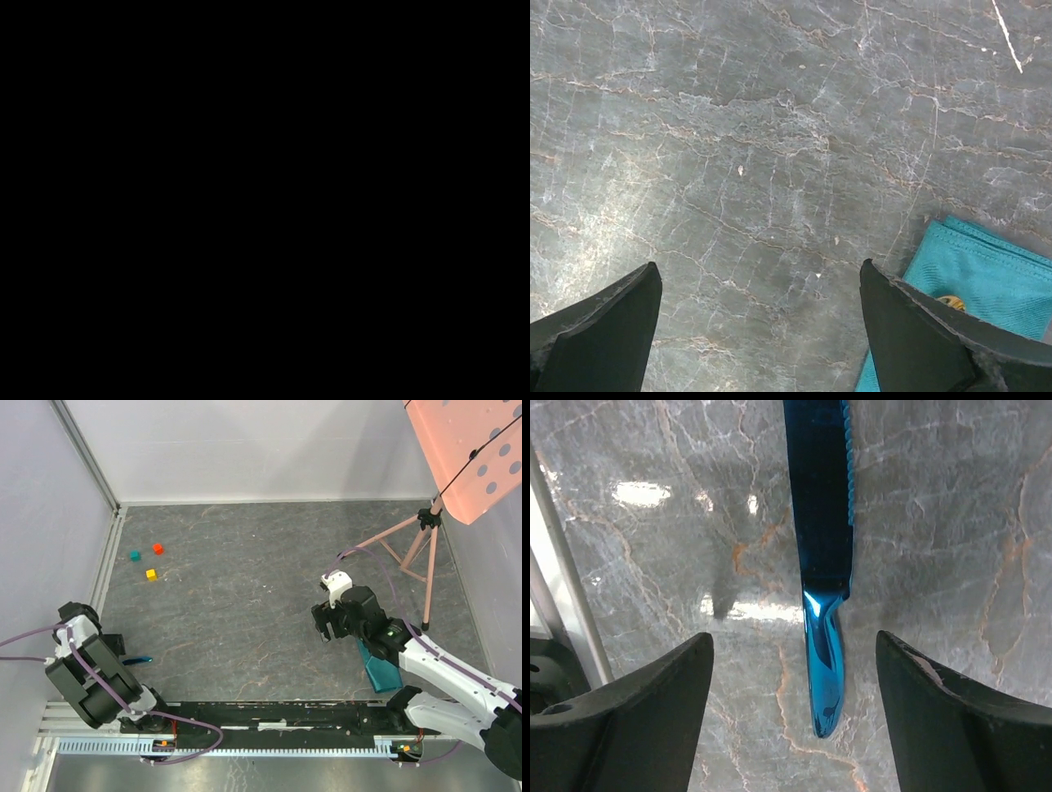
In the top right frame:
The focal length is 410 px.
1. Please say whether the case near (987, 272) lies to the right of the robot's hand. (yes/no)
Yes
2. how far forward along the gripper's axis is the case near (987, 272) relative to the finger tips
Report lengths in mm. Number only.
46
